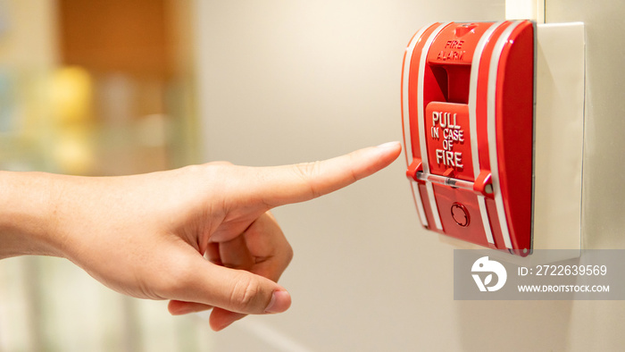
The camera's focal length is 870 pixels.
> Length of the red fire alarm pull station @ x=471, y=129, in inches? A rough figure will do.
Looks like 5 inches.
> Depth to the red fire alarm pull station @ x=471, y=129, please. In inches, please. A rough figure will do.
18 inches, roughly.
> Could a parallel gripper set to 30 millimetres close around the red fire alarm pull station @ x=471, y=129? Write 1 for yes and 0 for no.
0
